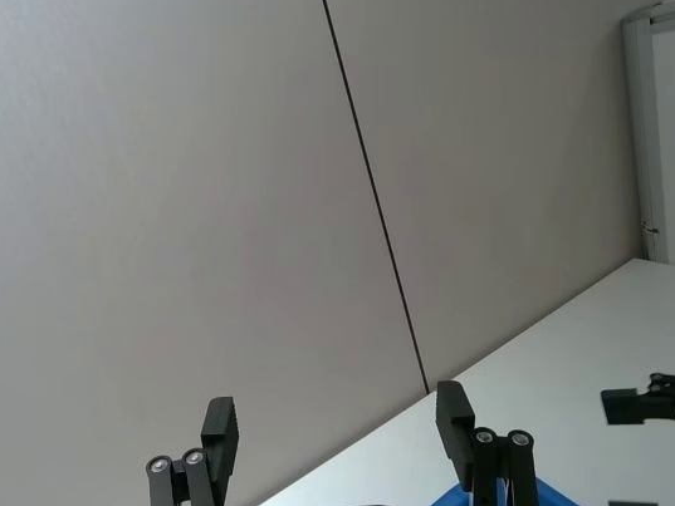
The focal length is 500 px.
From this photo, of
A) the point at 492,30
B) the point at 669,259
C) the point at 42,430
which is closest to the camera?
the point at 42,430

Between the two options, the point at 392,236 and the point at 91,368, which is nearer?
the point at 91,368

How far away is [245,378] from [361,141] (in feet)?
0.883

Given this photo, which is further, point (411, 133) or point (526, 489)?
point (411, 133)

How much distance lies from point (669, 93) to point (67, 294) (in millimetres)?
747

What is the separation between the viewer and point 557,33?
2.049ft

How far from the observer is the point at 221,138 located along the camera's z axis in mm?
443

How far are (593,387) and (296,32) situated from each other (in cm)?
48.8

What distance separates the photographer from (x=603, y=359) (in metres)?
0.590

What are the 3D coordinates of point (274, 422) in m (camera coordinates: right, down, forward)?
(-0.066, 0.176, 0.516)

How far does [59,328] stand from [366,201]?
313 millimetres

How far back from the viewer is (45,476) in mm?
411

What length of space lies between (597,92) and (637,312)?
0.300 metres

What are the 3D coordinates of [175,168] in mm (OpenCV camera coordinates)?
(-142, -74, 426)

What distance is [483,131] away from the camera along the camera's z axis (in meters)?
0.593

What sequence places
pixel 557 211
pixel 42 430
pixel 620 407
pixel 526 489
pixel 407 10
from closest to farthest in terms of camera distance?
1. pixel 526 489
2. pixel 620 407
3. pixel 42 430
4. pixel 407 10
5. pixel 557 211

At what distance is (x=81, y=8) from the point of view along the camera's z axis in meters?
0.371

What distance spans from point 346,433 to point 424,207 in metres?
0.272

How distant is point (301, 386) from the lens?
1.724 feet

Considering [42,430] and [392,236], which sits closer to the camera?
[42,430]

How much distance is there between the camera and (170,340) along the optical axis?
0.448 metres

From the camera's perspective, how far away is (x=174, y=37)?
1.341 ft

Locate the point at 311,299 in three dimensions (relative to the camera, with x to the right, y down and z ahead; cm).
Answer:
(-2.8, 4.8, 51.5)
